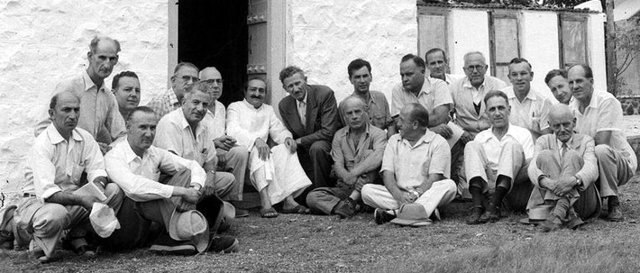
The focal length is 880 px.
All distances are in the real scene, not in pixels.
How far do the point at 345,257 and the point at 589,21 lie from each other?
23.9 ft

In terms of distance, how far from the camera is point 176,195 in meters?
5.32

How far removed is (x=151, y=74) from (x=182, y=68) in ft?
1.77

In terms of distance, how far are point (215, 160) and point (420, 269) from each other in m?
2.13

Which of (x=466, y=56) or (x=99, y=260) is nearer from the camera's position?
(x=99, y=260)

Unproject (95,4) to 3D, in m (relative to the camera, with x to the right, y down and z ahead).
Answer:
(-1.79, -1.05, 7.01)

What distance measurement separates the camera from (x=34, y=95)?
22.3 feet

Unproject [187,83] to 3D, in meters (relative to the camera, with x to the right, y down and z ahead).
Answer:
(-1.02, -0.41, 6.77)

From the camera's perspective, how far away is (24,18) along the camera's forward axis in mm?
6742

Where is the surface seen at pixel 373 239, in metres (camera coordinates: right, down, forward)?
(0.36, 0.68, 5.85)

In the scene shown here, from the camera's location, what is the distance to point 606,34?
12.6 m

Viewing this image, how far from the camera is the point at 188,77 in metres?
6.80

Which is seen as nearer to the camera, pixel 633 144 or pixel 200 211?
pixel 200 211

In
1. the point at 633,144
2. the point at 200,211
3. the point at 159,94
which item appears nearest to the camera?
the point at 200,211

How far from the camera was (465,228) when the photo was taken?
20.4 feet

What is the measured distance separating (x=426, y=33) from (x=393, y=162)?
3905mm

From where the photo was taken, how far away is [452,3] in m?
10.7

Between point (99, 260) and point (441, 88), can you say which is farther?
point (441, 88)

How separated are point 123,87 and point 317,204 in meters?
1.74

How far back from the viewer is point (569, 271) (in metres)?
4.55

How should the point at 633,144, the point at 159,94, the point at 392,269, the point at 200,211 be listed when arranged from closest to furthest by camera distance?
the point at 392,269 < the point at 200,211 < the point at 159,94 < the point at 633,144

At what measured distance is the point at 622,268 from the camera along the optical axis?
4652 mm

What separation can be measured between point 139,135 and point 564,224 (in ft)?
9.69
